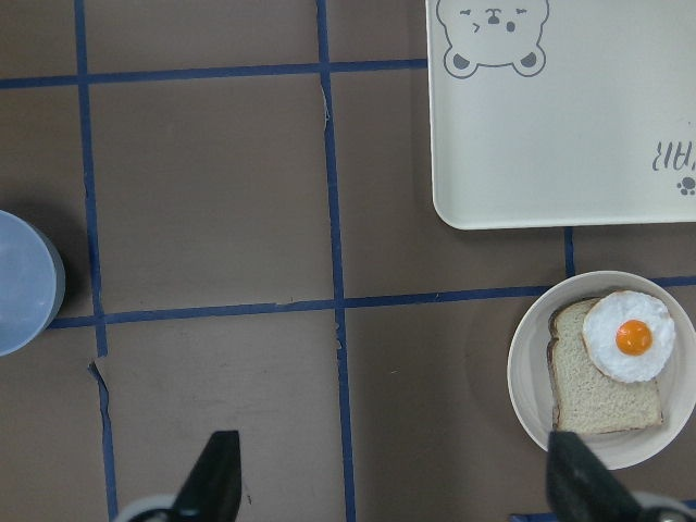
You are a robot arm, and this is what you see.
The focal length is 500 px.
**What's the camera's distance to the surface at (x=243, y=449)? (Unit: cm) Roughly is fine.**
around 51 cm

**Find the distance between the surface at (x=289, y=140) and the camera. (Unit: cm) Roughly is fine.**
around 51 cm

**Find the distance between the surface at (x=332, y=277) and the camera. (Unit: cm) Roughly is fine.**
around 51 cm

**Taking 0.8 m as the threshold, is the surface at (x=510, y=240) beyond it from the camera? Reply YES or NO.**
NO

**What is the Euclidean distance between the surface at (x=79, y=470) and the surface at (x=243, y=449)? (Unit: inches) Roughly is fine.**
around 6 in

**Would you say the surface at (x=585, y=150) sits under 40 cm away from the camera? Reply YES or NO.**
NO

